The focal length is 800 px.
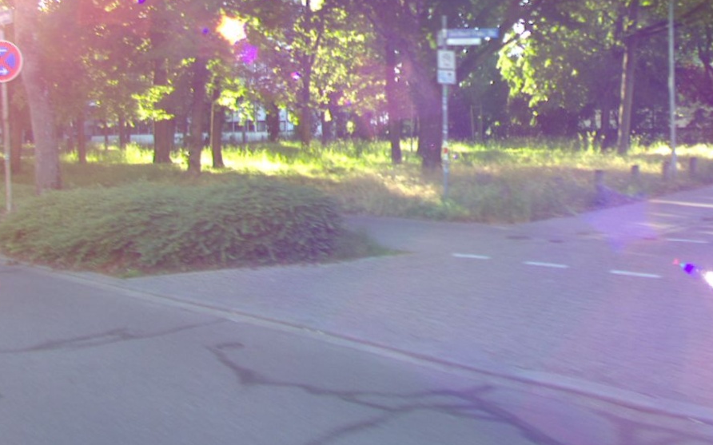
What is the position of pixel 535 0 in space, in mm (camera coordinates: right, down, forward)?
(4327, -5184, 18557)

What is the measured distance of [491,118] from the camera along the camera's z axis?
4664 cm

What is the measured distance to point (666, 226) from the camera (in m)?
10.7

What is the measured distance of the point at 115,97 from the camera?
97.2ft

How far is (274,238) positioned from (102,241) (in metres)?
1.98

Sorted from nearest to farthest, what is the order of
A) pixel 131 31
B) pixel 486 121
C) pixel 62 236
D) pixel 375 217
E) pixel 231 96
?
pixel 62 236
pixel 375 217
pixel 131 31
pixel 231 96
pixel 486 121

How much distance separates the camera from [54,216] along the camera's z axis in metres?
10.3

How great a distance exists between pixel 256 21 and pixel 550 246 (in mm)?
12548

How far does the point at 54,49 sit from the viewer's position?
19.8 metres

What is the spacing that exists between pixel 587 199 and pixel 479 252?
4.44 m

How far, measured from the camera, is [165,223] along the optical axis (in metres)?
9.55

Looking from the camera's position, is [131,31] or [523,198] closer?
[523,198]

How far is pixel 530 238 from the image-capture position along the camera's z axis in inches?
410

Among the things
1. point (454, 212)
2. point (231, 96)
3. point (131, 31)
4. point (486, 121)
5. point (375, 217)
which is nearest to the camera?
point (454, 212)

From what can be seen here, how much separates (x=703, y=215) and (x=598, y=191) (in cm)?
247

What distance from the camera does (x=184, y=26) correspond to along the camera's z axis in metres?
17.8

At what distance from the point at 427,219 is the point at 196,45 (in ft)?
23.2

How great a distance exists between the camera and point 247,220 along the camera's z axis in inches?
370

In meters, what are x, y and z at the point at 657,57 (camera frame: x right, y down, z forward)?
(11.66, -6.16, 29.84)

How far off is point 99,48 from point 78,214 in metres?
9.83

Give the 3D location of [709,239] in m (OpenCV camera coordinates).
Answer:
(4.28, 0.20, 9.54)

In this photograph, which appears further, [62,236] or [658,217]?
[658,217]

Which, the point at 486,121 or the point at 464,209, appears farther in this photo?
the point at 486,121
